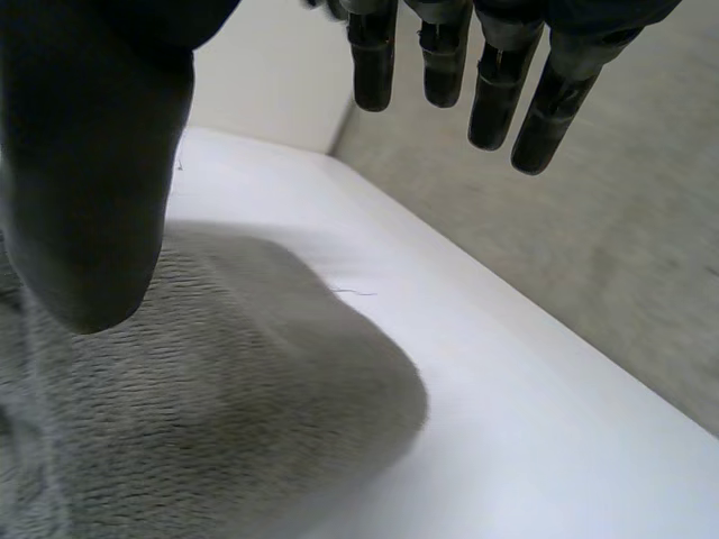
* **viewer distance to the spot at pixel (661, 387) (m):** 0.580
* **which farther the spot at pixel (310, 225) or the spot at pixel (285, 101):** spot at pixel (285, 101)
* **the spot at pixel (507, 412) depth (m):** 0.423
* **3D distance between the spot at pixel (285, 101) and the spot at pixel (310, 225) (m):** 0.373
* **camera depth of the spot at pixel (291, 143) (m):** 0.911
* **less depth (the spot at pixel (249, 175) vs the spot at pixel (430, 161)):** spot at pixel (249, 175)
